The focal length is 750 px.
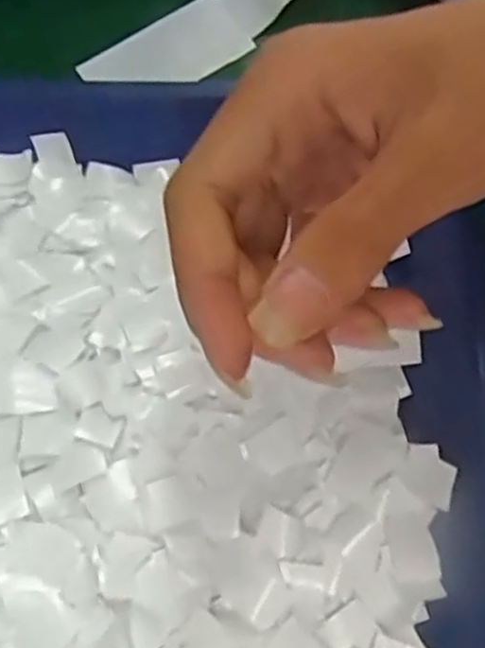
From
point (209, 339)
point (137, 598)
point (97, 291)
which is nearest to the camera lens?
point (209, 339)

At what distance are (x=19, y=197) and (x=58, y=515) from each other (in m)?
0.130

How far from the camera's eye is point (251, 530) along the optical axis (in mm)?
257

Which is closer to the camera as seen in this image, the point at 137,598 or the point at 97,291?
the point at 137,598

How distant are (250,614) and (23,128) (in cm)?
20.3

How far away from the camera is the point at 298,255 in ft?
0.565

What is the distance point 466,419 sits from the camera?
0.256 m

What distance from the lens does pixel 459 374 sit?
0.256 metres

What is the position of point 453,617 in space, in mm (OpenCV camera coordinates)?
(68, 93, 251)

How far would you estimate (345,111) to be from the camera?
0.184 m

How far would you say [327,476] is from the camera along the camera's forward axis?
0.264 metres

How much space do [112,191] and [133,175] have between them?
0.039ft

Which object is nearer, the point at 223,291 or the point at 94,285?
the point at 223,291

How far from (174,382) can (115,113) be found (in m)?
0.113

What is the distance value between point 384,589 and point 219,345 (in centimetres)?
11.8

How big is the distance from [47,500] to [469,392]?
0.147m

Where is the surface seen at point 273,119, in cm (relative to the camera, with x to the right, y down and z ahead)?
(0.8, -5.0, 18.2)

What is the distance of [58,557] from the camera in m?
0.252

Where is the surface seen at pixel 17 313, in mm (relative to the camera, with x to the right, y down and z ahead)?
(-86, -4, 288)

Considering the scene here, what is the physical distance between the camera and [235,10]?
1.137ft

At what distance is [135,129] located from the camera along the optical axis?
0.304 metres

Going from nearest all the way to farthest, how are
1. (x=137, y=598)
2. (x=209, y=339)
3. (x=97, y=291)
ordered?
(x=209, y=339), (x=137, y=598), (x=97, y=291)

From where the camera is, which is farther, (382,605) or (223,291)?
(382,605)
